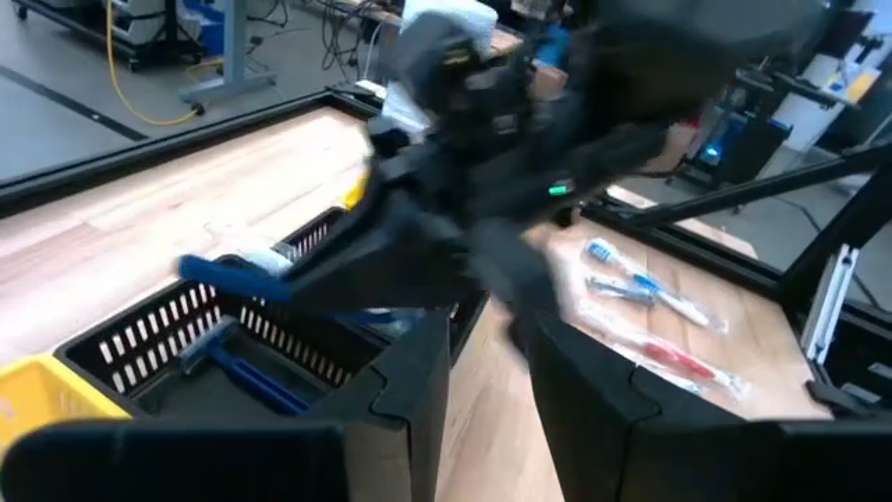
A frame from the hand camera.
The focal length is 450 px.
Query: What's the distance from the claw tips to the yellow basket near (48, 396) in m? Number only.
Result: 0.235
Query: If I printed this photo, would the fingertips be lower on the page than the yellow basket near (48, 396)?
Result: no
